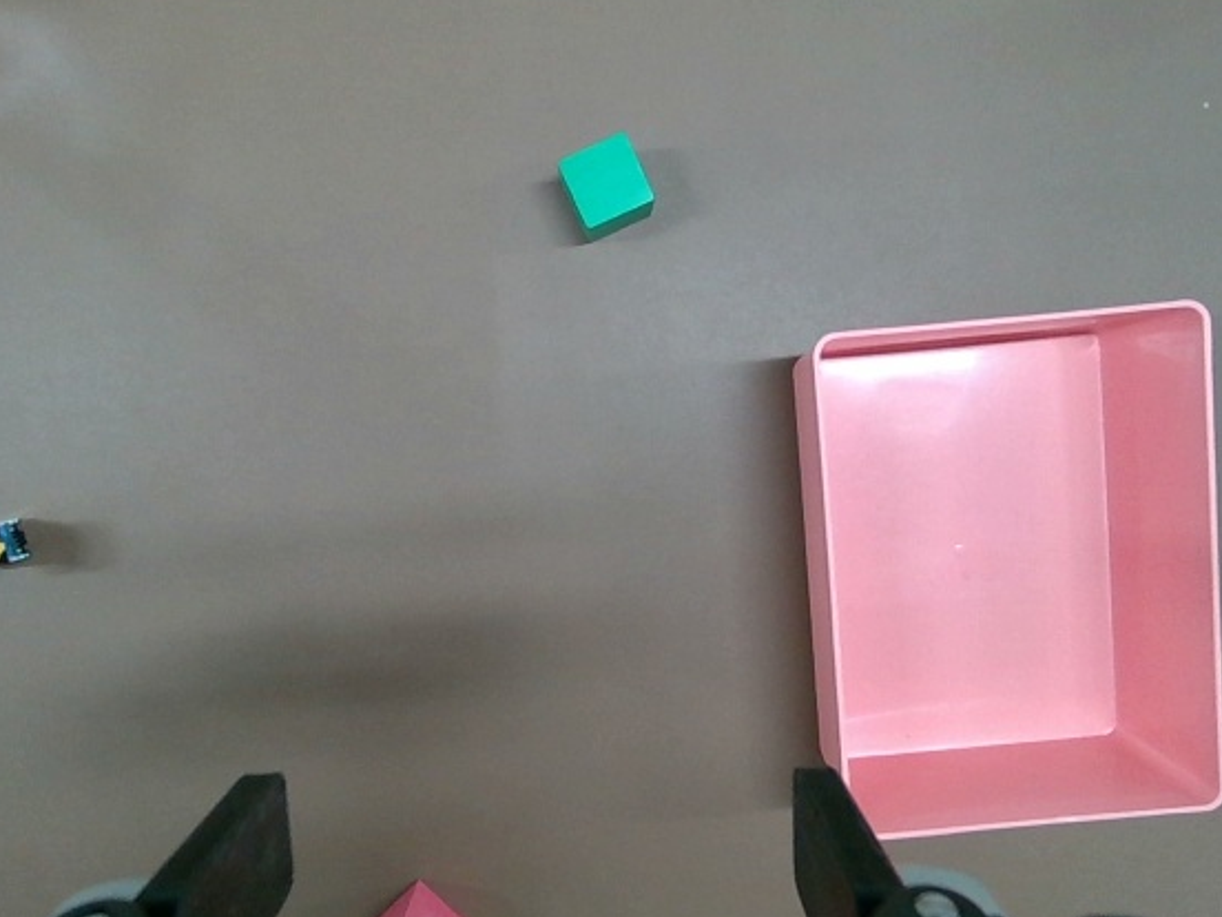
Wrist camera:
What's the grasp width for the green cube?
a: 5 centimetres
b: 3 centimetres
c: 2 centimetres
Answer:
a
